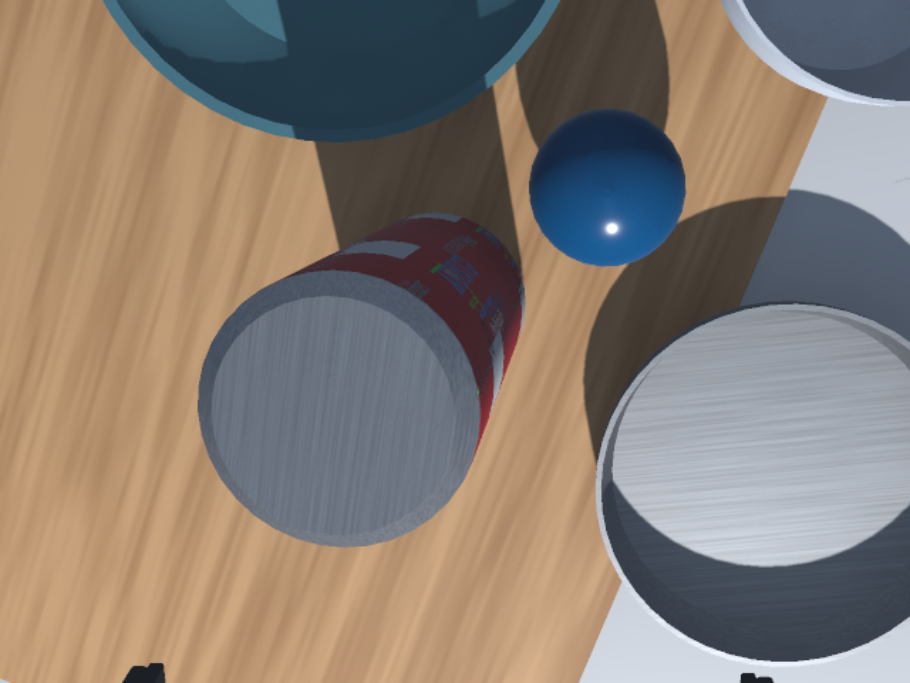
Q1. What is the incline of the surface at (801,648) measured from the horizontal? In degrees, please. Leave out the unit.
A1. 83

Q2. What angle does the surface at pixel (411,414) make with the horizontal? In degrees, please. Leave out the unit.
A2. 0

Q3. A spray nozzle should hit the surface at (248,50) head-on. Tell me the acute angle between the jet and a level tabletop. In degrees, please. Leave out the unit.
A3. 61

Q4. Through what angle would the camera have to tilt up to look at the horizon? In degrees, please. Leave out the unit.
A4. 76

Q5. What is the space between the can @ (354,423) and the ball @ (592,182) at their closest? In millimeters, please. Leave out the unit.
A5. 13

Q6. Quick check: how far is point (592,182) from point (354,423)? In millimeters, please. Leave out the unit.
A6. 108

